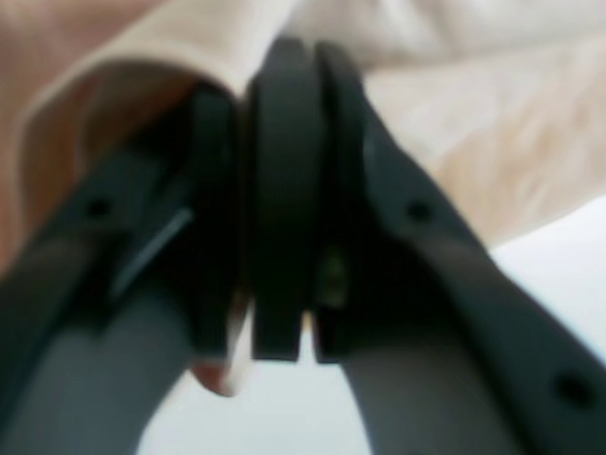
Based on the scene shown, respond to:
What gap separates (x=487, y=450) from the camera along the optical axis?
68 millimetres

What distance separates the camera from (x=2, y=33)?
0.539 feet

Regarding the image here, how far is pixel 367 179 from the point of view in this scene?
91 millimetres

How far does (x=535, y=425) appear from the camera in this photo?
0.205 feet

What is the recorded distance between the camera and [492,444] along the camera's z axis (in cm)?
6.7

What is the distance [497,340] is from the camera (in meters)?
0.070

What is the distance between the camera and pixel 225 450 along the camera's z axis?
185 mm

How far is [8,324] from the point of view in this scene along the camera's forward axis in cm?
6.9
